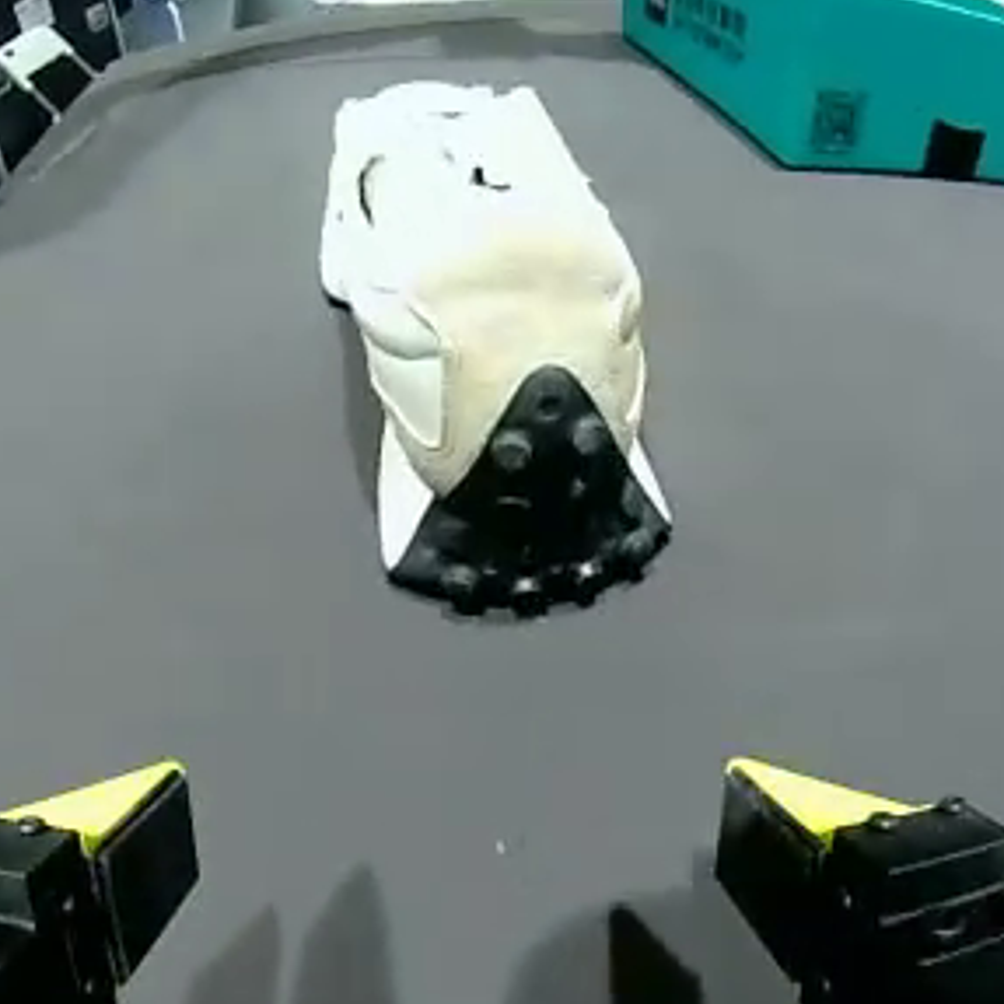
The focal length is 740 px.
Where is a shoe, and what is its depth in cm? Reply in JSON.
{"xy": [477, 299], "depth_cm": 16.7}
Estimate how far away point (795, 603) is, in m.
0.222
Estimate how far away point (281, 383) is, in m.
0.310
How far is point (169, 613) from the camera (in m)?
0.236
